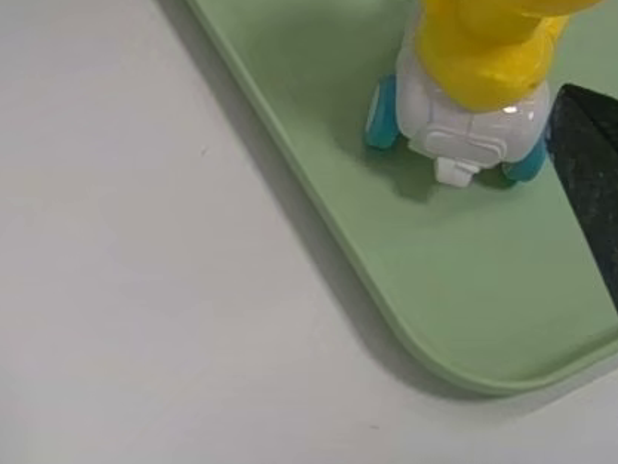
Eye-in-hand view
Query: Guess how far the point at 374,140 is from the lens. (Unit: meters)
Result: around 0.328 m
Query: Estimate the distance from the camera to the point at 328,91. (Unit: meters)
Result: around 0.346 m
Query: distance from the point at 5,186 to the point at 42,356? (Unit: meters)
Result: around 0.062 m
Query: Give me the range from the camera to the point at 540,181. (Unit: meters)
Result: around 0.344 m
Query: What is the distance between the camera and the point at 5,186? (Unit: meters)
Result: around 0.309 m
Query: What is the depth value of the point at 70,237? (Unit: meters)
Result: around 0.305 m
